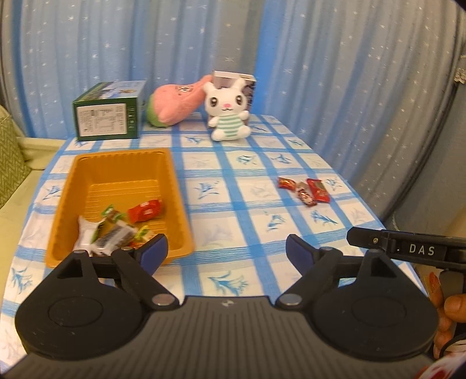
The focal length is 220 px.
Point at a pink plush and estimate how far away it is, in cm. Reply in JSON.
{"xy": [174, 101], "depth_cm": 62.5}
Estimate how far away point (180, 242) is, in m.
0.299
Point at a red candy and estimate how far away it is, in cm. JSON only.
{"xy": [319, 192], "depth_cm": 48.4}
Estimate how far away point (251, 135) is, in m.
0.719
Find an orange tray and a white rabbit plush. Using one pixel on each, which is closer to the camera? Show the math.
Orange tray: at (125, 179), depth ≈ 44.3 cm
White rabbit plush: at (227, 104), depth ≈ 59.6 cm
Depths: 44.3 < 59.6
Closer: orange tray
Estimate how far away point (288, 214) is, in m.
0.448
